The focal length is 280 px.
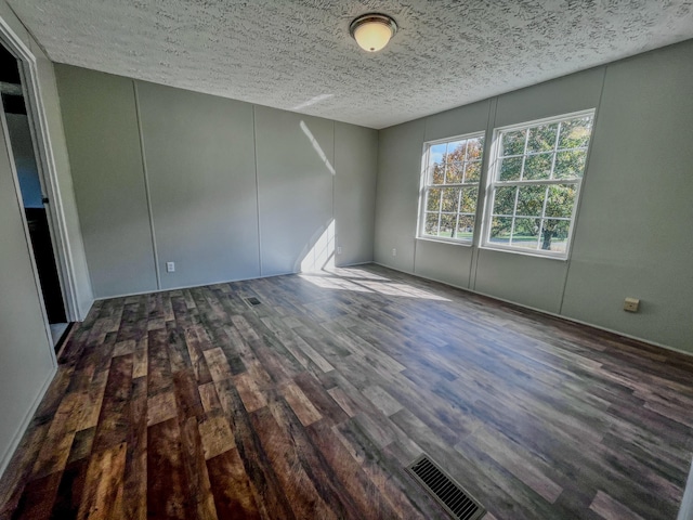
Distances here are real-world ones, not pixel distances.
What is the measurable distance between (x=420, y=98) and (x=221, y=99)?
8.66ft

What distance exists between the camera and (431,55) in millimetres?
2535

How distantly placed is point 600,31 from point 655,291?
226cm

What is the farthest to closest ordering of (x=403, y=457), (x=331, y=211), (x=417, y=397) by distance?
1. (x=331, y=211)
2. (x=417, y=397)
3. (x=403, y=457)

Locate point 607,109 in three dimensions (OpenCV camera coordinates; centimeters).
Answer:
(252, -144, 267)

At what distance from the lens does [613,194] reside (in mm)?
2713

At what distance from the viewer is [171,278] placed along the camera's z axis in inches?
148

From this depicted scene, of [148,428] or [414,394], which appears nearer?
[148,428]

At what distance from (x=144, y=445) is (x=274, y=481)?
72 centimetres

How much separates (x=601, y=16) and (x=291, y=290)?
3.86 meters

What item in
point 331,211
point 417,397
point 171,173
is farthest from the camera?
point 331,211

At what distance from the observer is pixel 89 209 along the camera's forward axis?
3.18m

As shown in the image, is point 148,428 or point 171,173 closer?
point 148,428

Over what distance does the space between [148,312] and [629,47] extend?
519cm

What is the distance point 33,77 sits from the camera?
7.64 ft

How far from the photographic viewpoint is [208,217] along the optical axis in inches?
153

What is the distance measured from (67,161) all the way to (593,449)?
5.02 metres

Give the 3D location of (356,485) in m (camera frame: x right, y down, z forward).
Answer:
(0.05, 1.01, 1.24)

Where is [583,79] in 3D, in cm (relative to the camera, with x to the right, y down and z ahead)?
(238, -181, 279)

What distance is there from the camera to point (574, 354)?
2.37 metres

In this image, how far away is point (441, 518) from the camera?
3.67 ft

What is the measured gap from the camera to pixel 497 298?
3715 mm
